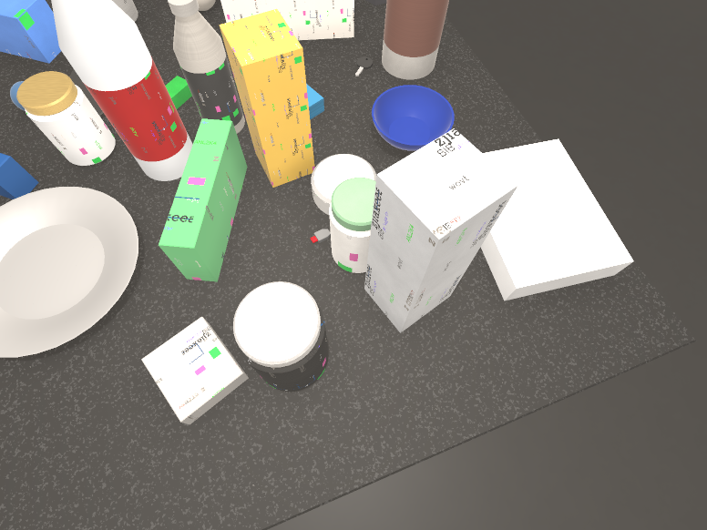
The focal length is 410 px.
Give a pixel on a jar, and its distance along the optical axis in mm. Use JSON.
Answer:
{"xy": [282, 335], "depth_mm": 341}

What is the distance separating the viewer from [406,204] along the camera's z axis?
0.942ft

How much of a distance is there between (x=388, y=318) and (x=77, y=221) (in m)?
0.41

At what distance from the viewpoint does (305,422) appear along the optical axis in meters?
0.42

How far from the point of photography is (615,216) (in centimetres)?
138.8

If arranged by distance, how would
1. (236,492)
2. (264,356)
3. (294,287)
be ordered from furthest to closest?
(236,492)
(294,287)
(264,356)

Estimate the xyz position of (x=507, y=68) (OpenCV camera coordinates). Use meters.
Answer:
(0.640, -0.816, 1.703)

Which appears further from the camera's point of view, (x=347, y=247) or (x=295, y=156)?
(x=295, y=156)

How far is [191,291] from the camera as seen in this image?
0.49 metres

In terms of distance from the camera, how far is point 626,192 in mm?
1433

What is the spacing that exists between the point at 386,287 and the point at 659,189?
58.29 inches

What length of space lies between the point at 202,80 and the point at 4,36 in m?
0.40

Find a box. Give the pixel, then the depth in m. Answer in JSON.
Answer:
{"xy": [194, 371], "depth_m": 0.419}

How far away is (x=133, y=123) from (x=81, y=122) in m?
0.10

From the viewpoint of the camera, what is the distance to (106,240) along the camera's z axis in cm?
50.8

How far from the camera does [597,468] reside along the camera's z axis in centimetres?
104.8

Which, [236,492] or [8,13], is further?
[8,13]

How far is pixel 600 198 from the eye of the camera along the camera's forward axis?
1.42 meters

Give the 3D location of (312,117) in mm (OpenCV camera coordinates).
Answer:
(-63, -222, 611)
